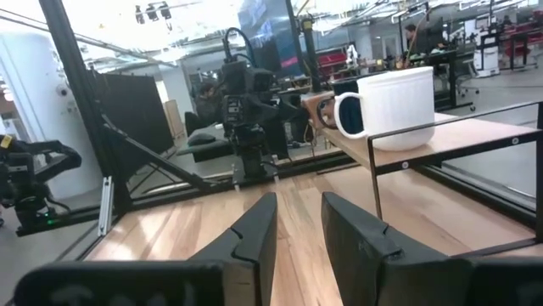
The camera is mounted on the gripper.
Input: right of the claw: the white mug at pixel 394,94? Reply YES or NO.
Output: YES
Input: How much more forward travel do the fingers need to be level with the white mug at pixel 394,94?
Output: Approximately 22 cm.
